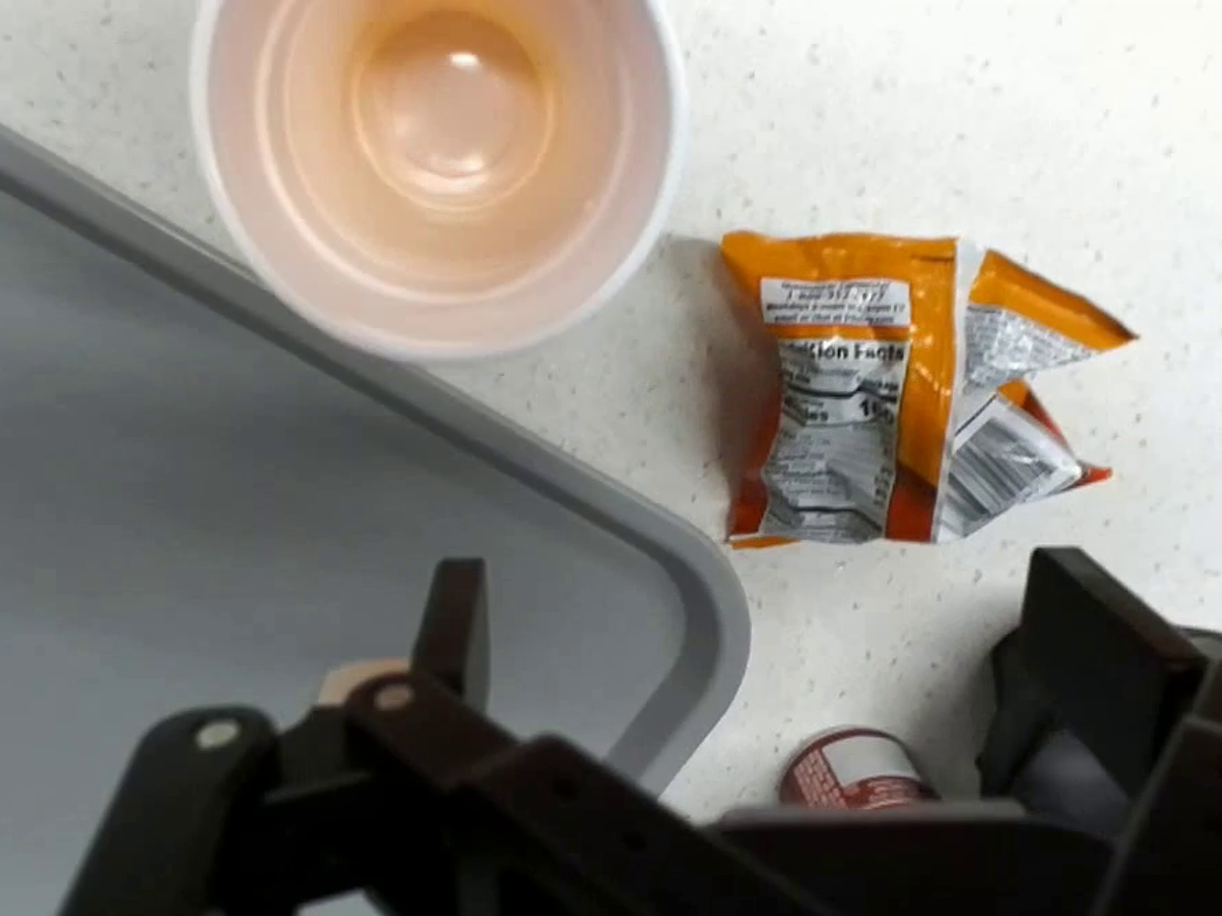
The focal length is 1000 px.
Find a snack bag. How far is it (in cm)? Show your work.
Pixel: (908, 446)
Edge pixels: (925, 239), (934, 540)
Size in pixels = sqrt((934 - 925)**2 + (540 - 239)**2) = 301 px
Physical size ~ 8.9 cm
Depth = focal length * physical size / size in pixels = 1000 * 8.9 / 301 = 29.6 cm
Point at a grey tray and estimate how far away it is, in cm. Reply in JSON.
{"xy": [75, 507], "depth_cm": 32.9}
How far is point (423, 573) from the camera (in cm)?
34.8
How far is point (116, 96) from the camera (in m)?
0.288
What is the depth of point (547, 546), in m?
0.348
